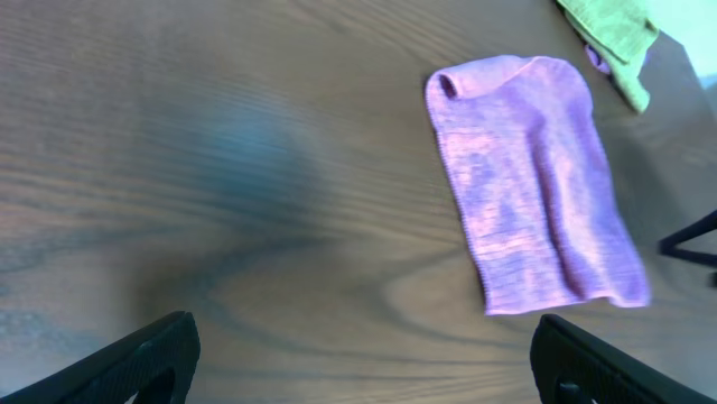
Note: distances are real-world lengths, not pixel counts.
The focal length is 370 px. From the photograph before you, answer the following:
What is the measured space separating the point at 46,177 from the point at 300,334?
0.156 m

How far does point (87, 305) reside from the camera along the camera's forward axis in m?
0.172

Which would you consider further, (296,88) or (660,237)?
(660,237)

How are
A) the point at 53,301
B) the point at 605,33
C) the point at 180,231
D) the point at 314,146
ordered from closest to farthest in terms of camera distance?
the point at 53,301 → the point at 180,231 → the point at 314,146 → the point at 605,33

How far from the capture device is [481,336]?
28.0 cm

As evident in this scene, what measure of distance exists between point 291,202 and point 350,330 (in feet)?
0.296

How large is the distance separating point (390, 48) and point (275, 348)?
27.1 cm

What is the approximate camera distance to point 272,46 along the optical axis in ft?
0.894

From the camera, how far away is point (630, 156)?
1.684ft

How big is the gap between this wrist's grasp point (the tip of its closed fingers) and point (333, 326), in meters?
0.139

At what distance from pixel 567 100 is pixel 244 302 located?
442mm

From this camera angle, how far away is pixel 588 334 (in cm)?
7.8

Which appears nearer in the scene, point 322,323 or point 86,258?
point 86,258

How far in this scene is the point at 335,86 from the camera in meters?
0.290

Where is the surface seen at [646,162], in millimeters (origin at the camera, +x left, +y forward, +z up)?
(-425, 535, 60)

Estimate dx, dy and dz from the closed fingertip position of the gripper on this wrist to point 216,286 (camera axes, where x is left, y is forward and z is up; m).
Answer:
(0.079, 0.106, -0.013)

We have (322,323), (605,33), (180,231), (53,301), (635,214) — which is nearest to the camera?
(53,301)

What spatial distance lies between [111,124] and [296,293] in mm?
142

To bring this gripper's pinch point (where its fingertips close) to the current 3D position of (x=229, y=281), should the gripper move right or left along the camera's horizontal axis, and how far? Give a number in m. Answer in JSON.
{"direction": "left", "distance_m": 0.074}

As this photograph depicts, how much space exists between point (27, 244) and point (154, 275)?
0.055 meters

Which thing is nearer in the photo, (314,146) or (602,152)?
(314,146)

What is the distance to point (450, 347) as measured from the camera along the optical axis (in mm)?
264

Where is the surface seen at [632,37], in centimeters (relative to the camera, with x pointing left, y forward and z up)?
(-40.6, 53.9, 24.7)

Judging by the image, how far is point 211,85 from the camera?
0.238 m

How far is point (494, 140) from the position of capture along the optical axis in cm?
36.0

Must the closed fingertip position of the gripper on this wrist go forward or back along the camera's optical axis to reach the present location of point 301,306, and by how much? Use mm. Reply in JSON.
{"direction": "forward", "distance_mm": 126}

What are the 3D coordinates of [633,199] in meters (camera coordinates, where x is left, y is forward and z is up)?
(-0.359, 0.475, 0.005)
